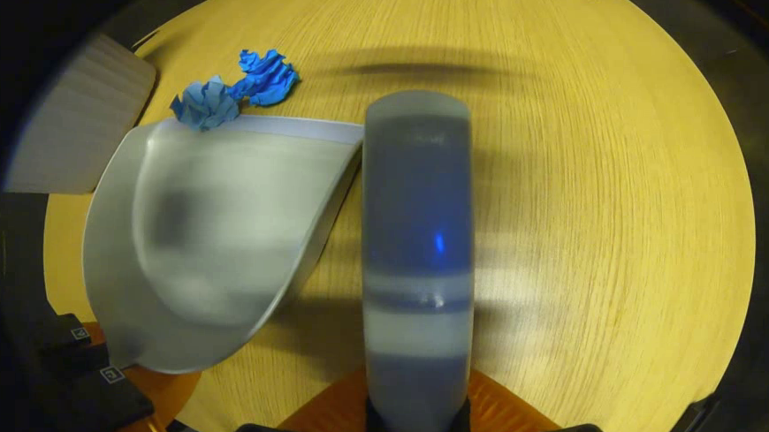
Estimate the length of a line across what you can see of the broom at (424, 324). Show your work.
Real size ≈ 3.4 cm
Endpoints: (363, 324), (472, 324)
Apparent size = 472 - 363 = 109 px
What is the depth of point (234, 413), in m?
0.15
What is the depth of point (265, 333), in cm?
14.3
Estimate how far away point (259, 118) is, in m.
0.13
